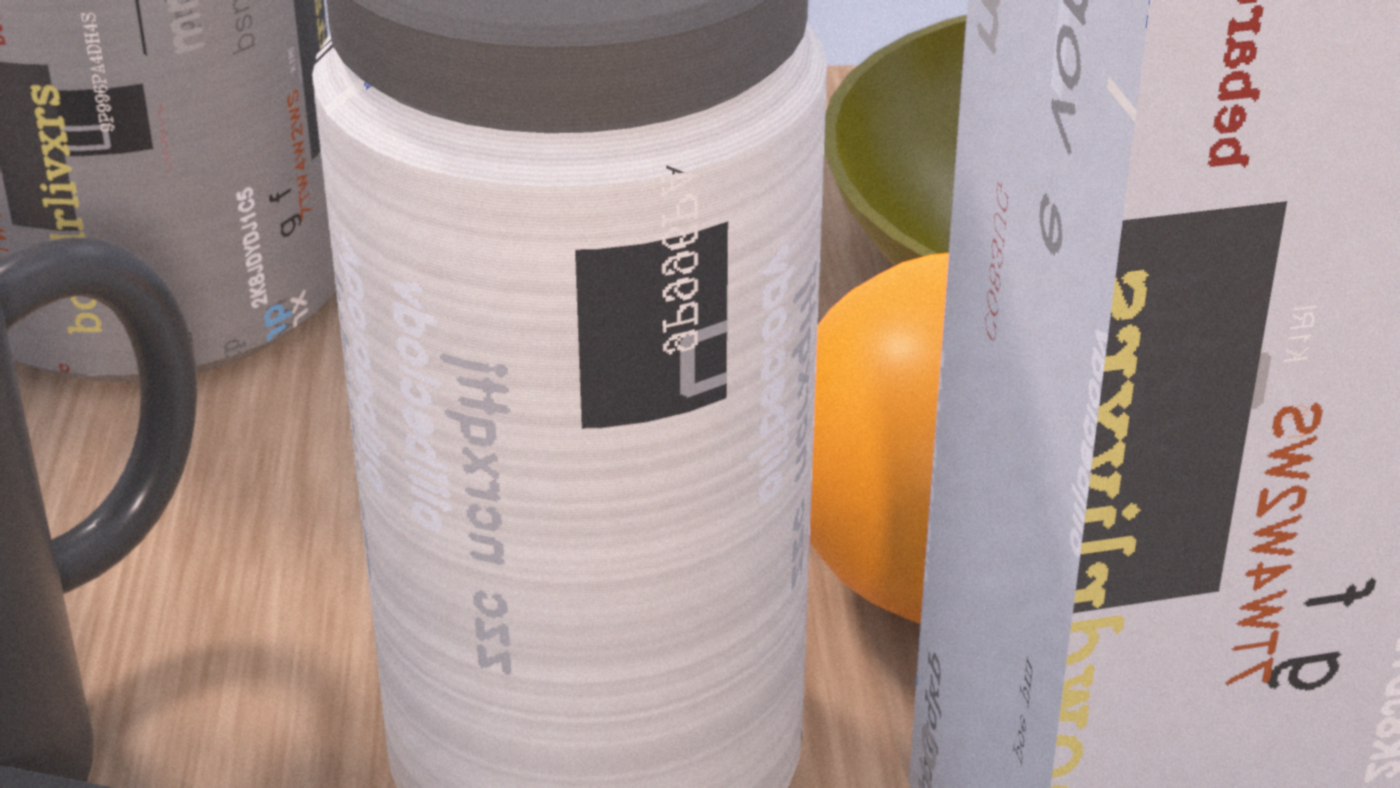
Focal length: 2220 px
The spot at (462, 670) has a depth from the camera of 0.332 meters.
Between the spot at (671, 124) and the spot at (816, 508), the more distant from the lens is the spot at (816, 508).
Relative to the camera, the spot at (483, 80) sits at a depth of 0.275 meters.
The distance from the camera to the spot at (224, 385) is 0.475 meters.
